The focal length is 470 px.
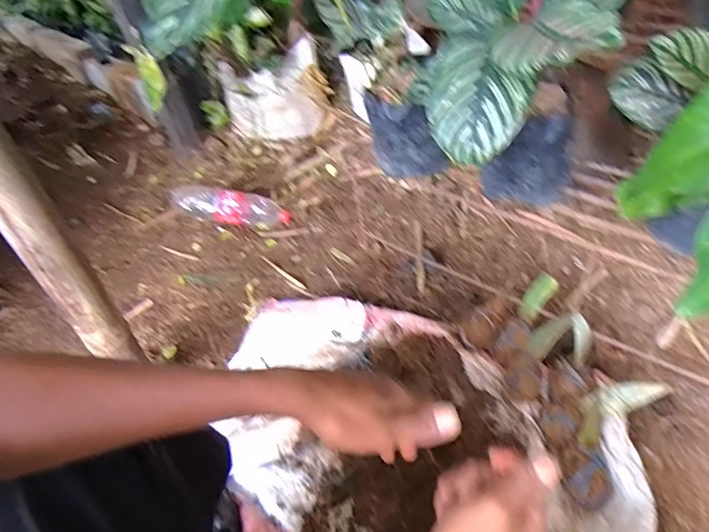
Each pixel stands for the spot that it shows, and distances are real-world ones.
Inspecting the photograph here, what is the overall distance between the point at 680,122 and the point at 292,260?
90.0 cm

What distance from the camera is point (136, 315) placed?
1.137 meters

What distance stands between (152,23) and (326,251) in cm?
63.3

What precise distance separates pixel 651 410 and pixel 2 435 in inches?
34.38

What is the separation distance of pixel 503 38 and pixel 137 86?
1413 millimetres

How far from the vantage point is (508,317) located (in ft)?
2.930

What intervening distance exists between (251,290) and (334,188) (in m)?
0.438

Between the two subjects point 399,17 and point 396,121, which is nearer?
point 399,17

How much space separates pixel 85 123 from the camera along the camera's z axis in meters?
1.825

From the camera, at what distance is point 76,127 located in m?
1.816

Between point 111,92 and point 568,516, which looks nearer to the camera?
point 568,516

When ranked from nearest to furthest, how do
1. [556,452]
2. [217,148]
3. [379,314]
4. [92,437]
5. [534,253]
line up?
[92,437], [556,452], [379,314], [534,253], [217,148]

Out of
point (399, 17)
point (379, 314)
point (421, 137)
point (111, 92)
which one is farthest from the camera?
point (111, 92)

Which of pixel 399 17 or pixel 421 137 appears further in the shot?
pixel 421 137

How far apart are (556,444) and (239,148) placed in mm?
1357

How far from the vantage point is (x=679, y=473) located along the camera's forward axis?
28.19 inches

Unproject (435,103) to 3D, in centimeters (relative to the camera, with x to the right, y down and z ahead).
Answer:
(10.8, -21.3, 61.5)

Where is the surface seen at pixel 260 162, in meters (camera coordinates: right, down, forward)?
(-0.301, -0.337, 1.569)

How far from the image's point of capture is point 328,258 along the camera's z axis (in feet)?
3.948

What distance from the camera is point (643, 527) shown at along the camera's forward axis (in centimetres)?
61.4

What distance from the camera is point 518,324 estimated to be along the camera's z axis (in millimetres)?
884

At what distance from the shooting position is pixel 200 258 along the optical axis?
1311mm

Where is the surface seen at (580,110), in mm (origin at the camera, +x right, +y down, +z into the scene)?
(601, -412, 1214)
